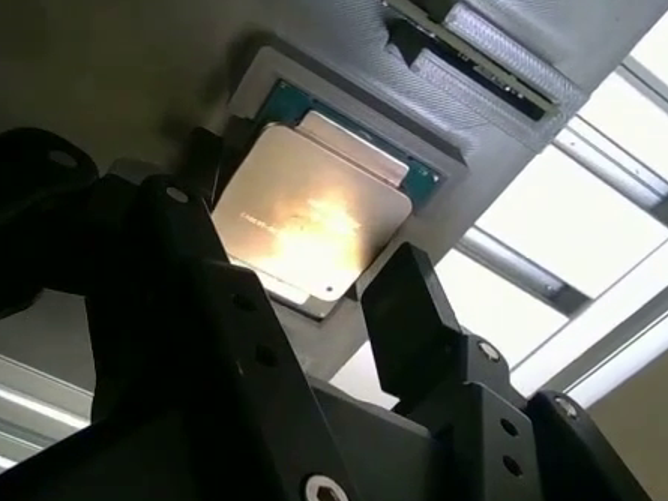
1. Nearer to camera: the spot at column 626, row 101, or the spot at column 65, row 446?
the spot at column 65, row 446
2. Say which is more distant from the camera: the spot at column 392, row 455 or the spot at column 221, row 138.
the spot at column 221, row 138
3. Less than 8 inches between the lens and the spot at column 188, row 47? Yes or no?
yes
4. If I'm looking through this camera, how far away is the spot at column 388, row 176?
about 5.6 inches
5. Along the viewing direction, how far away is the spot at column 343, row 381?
about 8.1 inches
